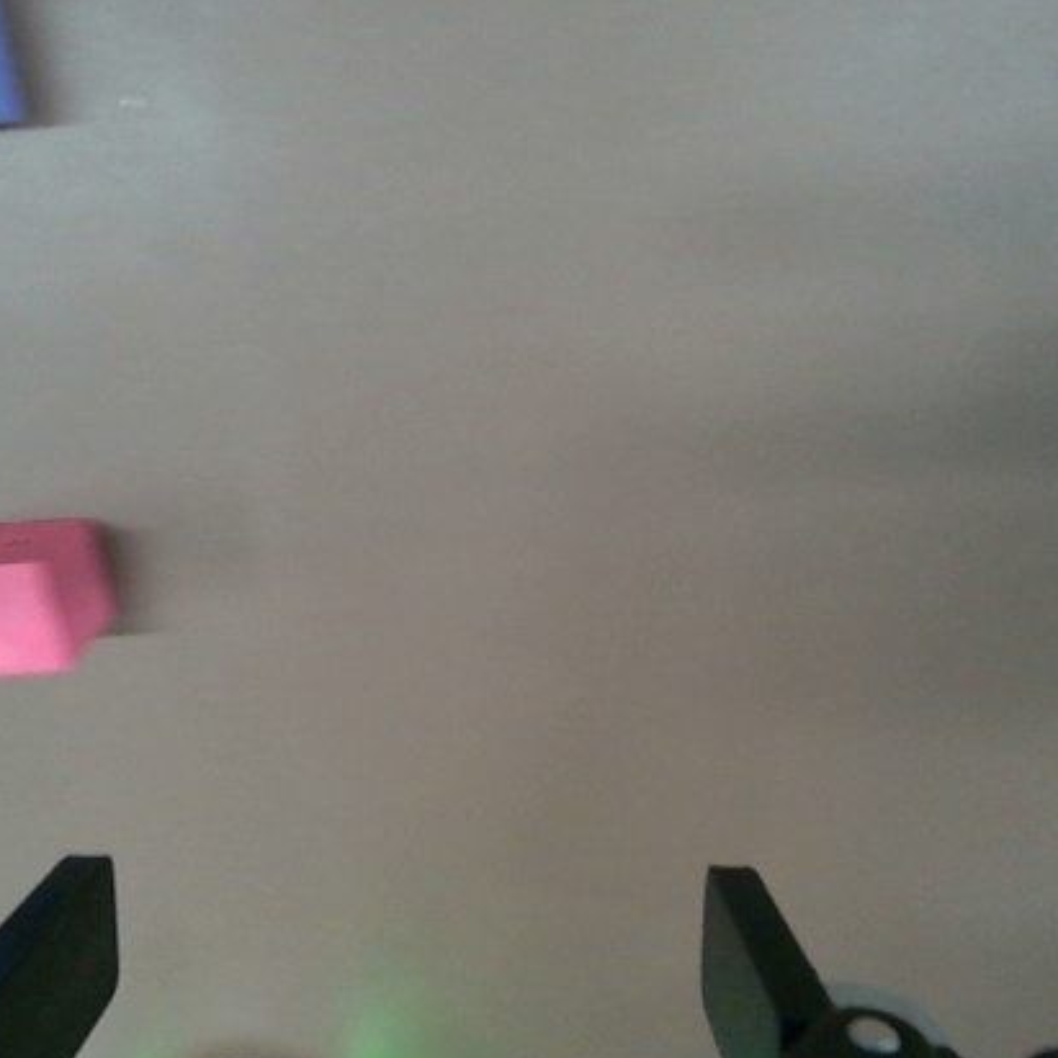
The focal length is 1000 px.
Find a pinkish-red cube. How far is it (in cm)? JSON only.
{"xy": [21, 595], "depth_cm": 47.6}
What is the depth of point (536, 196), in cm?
45.9
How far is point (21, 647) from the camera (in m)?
0.487
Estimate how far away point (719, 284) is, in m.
0.471
